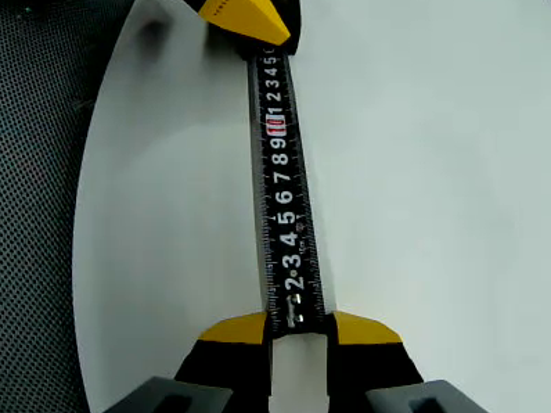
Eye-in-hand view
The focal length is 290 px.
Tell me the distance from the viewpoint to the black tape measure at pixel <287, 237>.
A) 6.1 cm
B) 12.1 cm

B) 12.1 cm

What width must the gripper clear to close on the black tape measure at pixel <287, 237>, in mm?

24 mm

